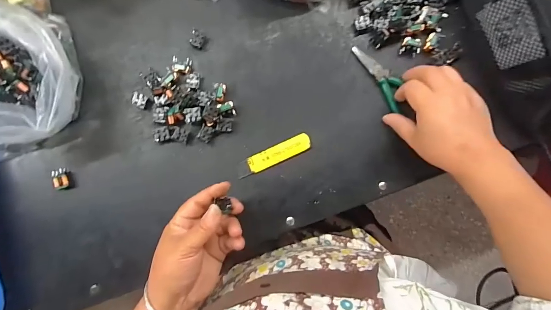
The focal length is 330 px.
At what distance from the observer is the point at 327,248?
15.33 inches

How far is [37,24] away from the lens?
336mm

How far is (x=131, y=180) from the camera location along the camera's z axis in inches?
16.00

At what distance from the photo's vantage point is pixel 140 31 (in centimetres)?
41.7

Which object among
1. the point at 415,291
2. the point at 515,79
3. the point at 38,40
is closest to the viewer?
the point at 415,291

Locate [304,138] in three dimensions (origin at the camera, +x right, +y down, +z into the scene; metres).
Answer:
(0.036, -0.021, 0.401)

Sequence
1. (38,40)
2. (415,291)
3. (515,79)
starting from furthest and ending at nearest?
(515,79) > (38,40) > (415,291)

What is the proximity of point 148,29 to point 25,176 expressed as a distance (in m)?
0.237

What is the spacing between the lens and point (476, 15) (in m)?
0.383

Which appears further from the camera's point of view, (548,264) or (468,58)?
(468,58)

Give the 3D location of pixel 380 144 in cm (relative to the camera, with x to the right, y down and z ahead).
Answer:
(13.1, -1.3, 40.5)

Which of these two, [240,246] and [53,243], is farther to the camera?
[53,243]

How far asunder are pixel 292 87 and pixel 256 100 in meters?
0.047

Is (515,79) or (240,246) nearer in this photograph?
(240,246)

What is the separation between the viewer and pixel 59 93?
13.61 inches

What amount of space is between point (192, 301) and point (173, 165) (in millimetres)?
161

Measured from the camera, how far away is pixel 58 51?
13.54 inches

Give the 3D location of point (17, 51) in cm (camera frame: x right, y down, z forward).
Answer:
(-27.7, -11.2, 35.0)

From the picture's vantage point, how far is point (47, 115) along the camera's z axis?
0.338 metres

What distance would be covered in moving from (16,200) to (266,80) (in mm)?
341

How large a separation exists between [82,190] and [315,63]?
0.332 meters

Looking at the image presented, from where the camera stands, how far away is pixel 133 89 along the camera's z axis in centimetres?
41.1

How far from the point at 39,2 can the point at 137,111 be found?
180mm
